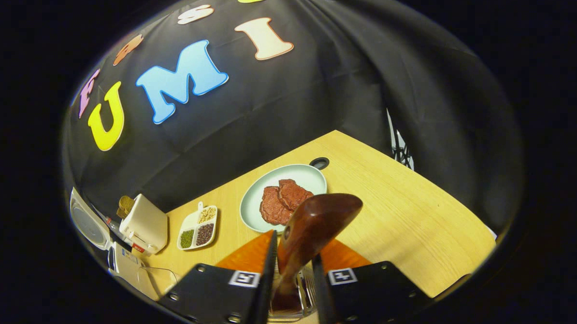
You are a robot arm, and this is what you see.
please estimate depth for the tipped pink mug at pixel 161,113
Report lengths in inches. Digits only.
Not in the image.

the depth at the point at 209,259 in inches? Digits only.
9.5

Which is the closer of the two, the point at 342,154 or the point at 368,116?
point at 342,154

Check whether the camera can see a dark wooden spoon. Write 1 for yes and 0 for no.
1

